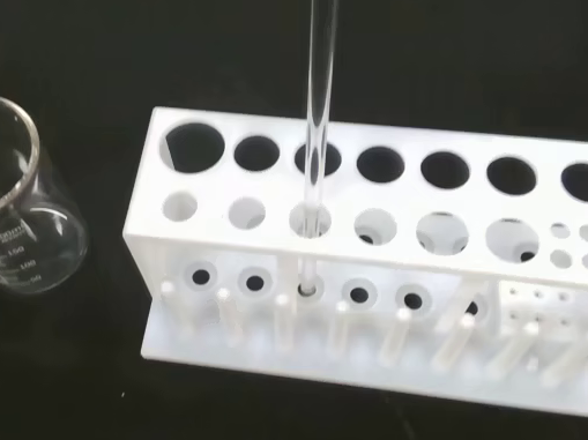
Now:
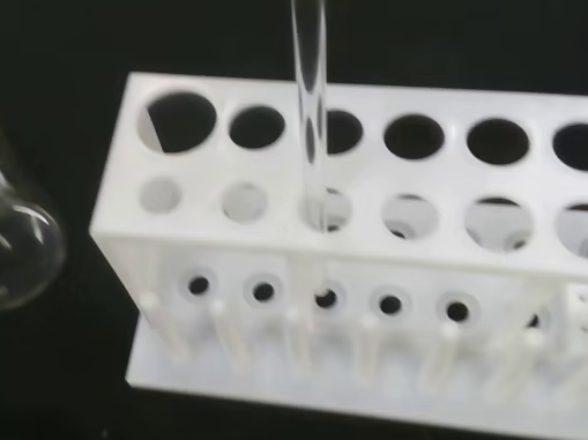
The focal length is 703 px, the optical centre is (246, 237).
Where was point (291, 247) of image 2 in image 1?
[284, 250]
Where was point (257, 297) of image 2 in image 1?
[249, 287]
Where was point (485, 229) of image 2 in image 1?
[437, 237]
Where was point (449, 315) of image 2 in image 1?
[406, 304]
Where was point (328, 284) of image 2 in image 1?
[309, 277]
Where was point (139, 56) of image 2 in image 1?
[147, 77]
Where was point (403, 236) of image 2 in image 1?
[371, 241]
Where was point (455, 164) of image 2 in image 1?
[411, 187]
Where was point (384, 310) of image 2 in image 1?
[354, 299]
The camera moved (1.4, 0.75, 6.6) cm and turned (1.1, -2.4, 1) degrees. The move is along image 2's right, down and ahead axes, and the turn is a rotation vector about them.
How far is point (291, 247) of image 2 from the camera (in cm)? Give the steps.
Match in image 1: (284, 250)
Lens distortion: small
Without the rotation = (284, 250) rotated by (-1.1, 2.4, -1) degrees = (314, 263)
Shift in x = 314 − 291 = 23 px
Pixels from centre = 314 − 246 = 68 px
Depth = (focal length × move right − pixels from centre × move ahead) / shift = (703 × 1.4 − 68 × 6.6) / 23 = (984.2 − 448.8) / 23 = 535.4 / 23 = 23.3 cm
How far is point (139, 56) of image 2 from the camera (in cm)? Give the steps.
Match in image 1: (147, 77)
Lens distortion: small
Without the rotation = (147, 77) rotated by (-1.1, 2.4, -1) degrees = (175, 93)
Shift in y = 93 − 56 = 37 px
Pixels from centre = 93 − 237 = -144 px
Depth = (focal length × move down − pixels from centre × move ahead) / shift = (703 × 0.75 − (-144) × 6.6) / 37 = (527.25 − (-950.4)) / 37 = 1477.65 / 37 = 39.9 cm
